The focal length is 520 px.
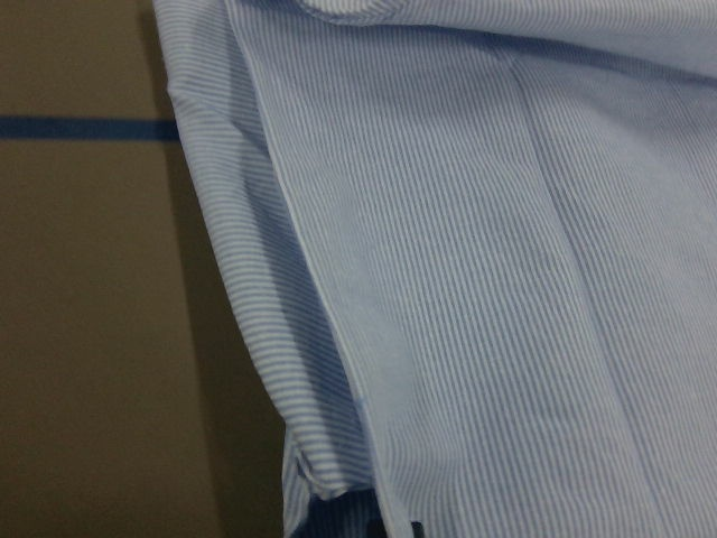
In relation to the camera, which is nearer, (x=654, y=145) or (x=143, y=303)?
(x=143, y=303)

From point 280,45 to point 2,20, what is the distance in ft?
0.36

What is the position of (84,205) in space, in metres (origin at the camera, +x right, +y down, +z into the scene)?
(-0.099, -0.024, 0.188)

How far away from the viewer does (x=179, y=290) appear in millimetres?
186

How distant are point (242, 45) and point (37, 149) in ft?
0.28

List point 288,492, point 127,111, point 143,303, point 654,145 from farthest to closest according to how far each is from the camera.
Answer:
point 654,145 → point 127,111 → point 143,303 → point 288,492

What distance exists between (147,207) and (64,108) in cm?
5.2

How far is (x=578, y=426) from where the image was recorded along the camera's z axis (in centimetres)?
17.6

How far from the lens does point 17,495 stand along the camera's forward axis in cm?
15.1

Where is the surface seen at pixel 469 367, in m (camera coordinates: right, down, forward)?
(0.038, 0.033, 0.179)

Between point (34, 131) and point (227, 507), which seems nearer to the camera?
point (227, 507)

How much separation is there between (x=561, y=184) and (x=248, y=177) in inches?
4.85

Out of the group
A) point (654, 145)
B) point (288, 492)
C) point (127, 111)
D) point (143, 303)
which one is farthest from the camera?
point (654, 145)

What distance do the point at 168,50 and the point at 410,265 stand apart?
0.13 meters

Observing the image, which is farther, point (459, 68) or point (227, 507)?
point (459, 68)

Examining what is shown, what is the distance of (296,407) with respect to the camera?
0.16m

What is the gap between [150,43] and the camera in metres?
0.22

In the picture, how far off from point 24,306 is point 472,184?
0.535ft

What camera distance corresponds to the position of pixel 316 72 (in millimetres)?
205

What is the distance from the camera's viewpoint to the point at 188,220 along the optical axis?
195mm

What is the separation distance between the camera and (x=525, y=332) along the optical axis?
18.2 cm

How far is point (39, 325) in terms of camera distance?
6.69 inches

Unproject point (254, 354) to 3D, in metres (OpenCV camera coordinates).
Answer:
(-0.033, 0.026, 0.165)
